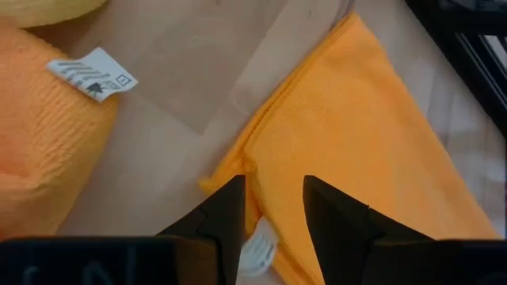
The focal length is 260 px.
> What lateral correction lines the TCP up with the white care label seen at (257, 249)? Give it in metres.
0.009 meters left
